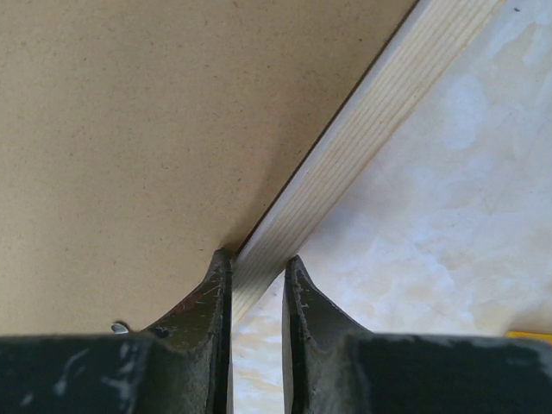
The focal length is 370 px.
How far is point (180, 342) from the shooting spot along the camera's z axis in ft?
0.220

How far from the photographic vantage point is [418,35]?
0.348 ft

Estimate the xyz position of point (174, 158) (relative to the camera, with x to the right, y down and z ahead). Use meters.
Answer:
(-0.036, -0.017, 0.132)

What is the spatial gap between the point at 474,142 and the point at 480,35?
3.5 cm

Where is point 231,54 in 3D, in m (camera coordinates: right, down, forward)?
(-0.014, -0.047, 0.115)

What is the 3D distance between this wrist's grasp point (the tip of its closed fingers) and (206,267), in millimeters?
25

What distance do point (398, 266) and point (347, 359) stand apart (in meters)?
0.130

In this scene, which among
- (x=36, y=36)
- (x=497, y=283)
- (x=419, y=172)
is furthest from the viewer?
(x=497, y=283)

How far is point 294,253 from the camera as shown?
0.474ft

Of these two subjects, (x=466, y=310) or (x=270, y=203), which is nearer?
(x=270, y=203)

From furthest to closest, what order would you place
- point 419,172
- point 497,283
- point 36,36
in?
point 497,283 > point 419,172 > point 36,36

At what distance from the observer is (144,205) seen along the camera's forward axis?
0.459 feet

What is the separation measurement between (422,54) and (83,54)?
0.102 meters

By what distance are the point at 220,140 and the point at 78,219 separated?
64 millimetres

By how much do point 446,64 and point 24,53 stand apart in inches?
5.04

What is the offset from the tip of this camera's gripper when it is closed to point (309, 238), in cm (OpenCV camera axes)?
(1.9, -0.8, 0.6)

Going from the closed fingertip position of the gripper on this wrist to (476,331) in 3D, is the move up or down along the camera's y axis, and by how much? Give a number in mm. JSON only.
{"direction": "down", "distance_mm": 37}

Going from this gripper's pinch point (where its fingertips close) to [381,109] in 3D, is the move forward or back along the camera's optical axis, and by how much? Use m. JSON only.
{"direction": "back", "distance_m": 0.032}

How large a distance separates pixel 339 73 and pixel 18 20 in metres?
0.098

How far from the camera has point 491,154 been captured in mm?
131

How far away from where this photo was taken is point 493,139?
12.8cm

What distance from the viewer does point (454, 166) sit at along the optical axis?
0.134 m

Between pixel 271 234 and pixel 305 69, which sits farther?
pixel 271 234

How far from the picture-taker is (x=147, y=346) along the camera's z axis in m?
0.035

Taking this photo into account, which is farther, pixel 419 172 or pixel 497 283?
pixel 497 283

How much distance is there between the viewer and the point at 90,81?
0.387ft

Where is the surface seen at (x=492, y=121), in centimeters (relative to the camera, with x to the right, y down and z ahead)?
(7.3, -2.9, 12.5)
